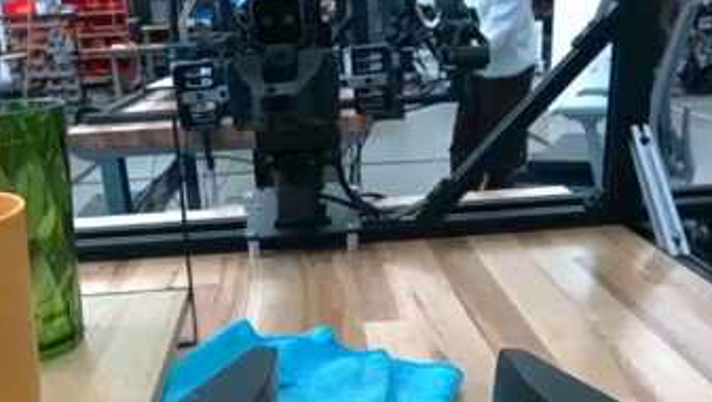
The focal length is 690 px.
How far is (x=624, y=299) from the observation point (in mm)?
584

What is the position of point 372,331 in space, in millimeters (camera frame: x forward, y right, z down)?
(552, 13, 106)

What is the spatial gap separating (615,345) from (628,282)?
0.133 m

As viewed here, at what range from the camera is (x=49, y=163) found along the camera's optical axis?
403 millimetres

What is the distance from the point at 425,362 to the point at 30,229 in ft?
0.922

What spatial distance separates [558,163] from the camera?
2.433 metres

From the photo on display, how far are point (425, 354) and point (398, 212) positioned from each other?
0.303 meters

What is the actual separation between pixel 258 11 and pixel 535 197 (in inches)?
16.51

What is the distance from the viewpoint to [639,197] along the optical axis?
766 mm

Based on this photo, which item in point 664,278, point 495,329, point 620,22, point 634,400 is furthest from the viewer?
point 620,22

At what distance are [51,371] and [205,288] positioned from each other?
0.816ft

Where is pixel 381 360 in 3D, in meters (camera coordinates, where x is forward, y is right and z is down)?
(0.467, 0.017, 0.111)

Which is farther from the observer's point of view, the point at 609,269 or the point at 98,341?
the point at 609,269

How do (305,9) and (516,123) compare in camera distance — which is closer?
(305,9)

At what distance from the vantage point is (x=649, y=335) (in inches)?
20.45

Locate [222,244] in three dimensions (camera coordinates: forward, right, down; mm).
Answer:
(766, -150, 50)

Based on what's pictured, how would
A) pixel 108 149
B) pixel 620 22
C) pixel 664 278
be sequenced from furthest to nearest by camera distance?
pixel 108 149 → pixel 620 22 → pixel 664 278

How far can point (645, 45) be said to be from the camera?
0.736m

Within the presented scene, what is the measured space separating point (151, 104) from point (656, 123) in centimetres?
175.9

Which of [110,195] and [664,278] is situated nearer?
[664,278]

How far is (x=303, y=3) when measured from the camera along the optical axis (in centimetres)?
58.4

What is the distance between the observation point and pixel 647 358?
0.482 metres

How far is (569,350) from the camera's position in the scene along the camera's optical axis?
0.503m
